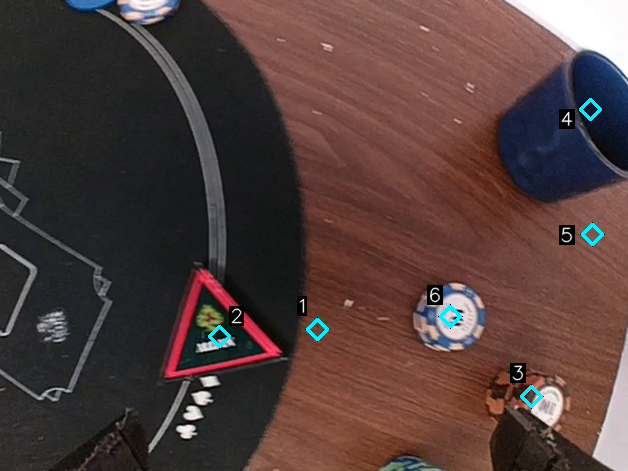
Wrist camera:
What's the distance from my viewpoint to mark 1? 22.9 cm
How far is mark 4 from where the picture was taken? 24.8 cm
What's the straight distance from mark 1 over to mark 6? 7.9 cm
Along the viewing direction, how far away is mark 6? 23.3 cm
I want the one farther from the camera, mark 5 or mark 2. Mark 5
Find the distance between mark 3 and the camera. 20.5 cm
